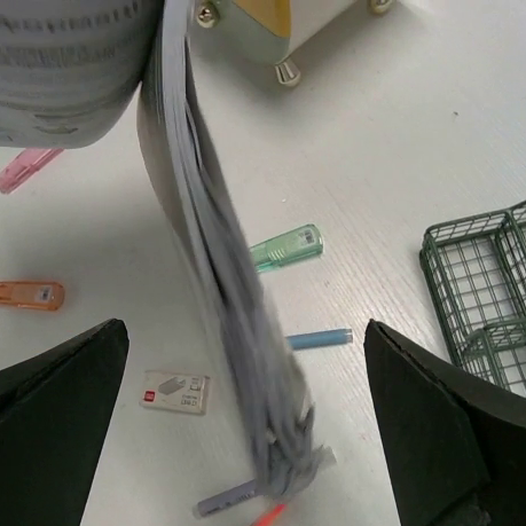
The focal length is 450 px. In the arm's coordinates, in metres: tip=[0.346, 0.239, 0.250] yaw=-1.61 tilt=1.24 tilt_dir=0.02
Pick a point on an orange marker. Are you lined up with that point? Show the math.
Orange marker: pixel (32, 295)
Where the gripper would land if lowered straight down: (245, 331)
Error right in the image ≈ -0.255 m
Error up in the image ≈ 0.095 m
Image right, in the arm's axes = (cos(yaw), sin(yaw)) = (cos(-1.61), sin(-1.61)) = (-0.039, -0.999)
Image up, in the arm's axes = (-sin(yaw), cos(yaw)) = (0.999, -0.039)
Move = error right × image right + error up × image up = -0.255 × (-0.039, -0.999) + 0.095 × (0.999, -0.039) = (0.105, 0.251) m
Goal = tip + move = (0.346, 0.239) + (0.105, 0.251) = (0.451, 0.490) m
Distance to move = √(0.105² + 0.251²) = 0.272 m
Lined up (within 0.02 m)? 0.272 ≥ 0.02, so no
